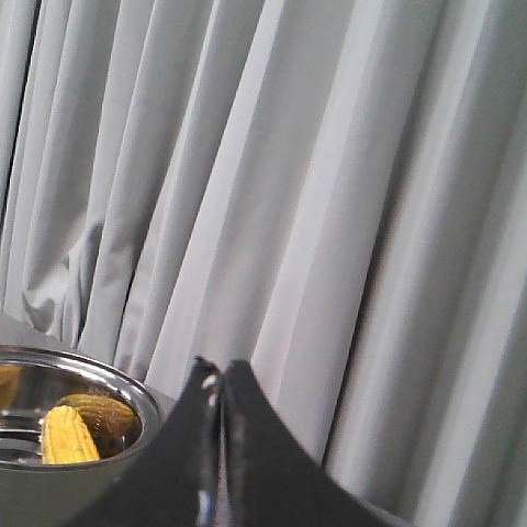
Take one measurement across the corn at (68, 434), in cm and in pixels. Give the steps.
Real size ≈ 4.6 cm
Opposite edges: (42, 434), (89, 434)
Apparent size = 89 − 42 = 47 px
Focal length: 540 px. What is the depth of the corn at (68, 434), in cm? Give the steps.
Depth = focal length × real size ÷ apparent size = 540 × 4.6 ÷ 47 = 52.9 cm
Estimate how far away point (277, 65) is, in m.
0.80
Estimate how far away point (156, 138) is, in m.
0.96
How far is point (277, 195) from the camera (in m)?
0.83
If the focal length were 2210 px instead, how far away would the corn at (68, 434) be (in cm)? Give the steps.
Depth = focal length × real size ÷ apparent size = 2210 × 4.6 ÷ 47 = 216.3 cm
